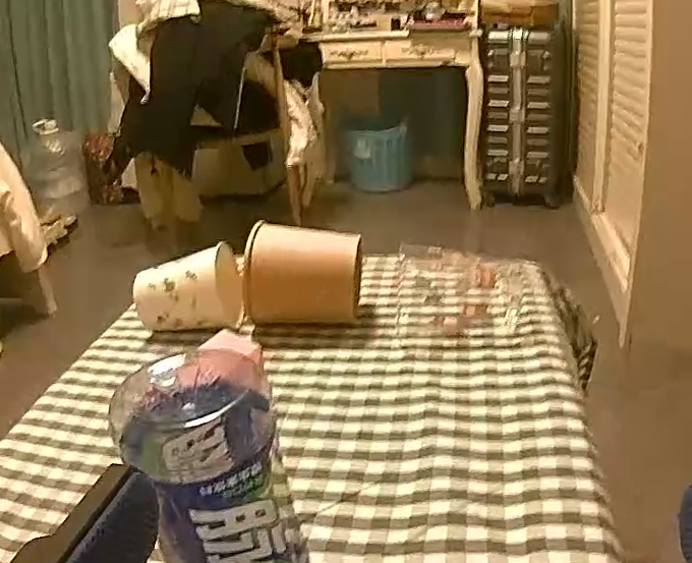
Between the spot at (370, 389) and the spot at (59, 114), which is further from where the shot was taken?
the spot at (59, 114)
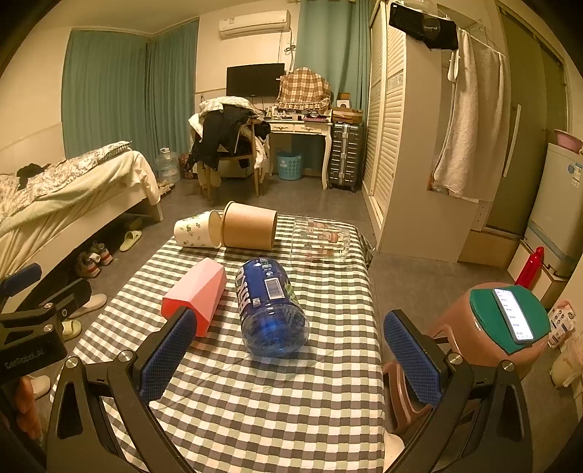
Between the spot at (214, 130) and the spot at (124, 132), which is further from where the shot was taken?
the spot at (124, 132)
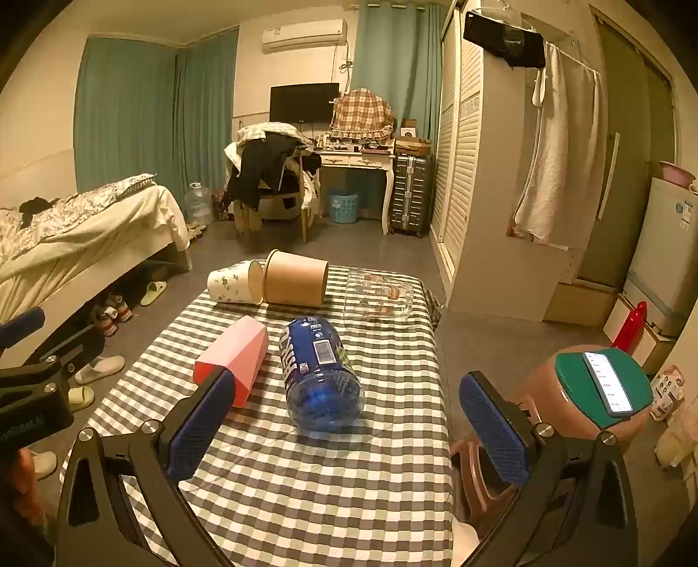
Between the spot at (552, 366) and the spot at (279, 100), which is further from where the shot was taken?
the spot at (279, 100)
